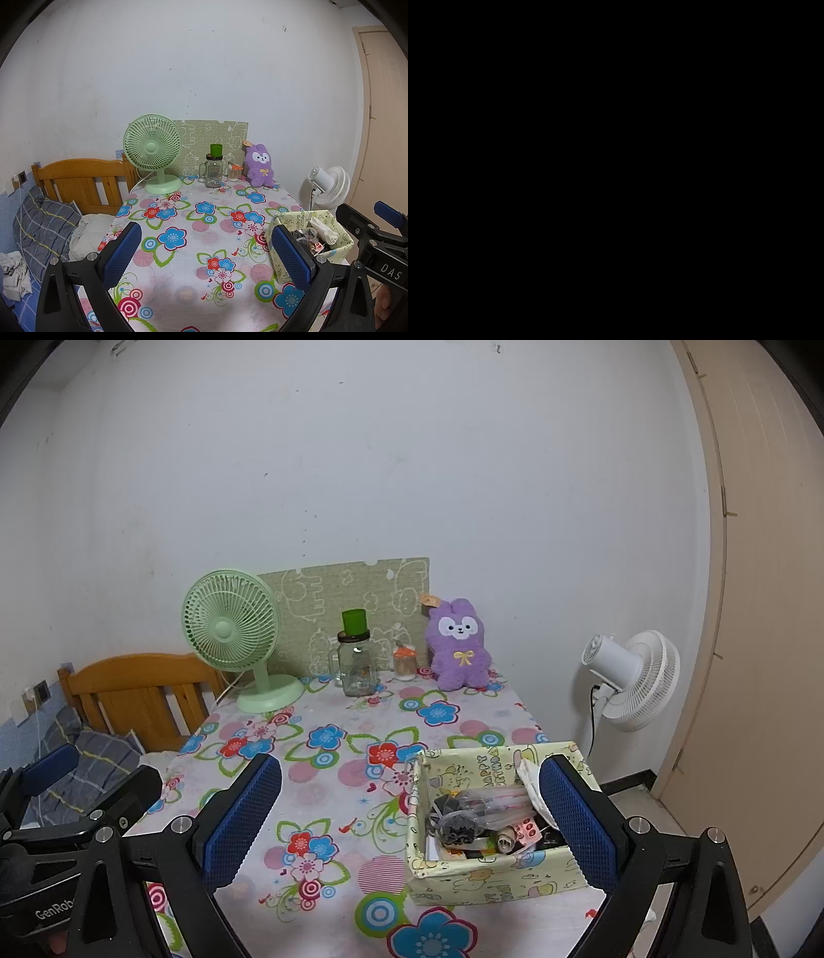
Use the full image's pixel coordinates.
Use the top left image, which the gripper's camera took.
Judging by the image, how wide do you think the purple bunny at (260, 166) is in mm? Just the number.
132
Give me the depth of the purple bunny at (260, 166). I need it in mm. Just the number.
694
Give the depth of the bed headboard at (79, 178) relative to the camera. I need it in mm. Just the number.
706
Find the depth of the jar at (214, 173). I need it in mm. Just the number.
668
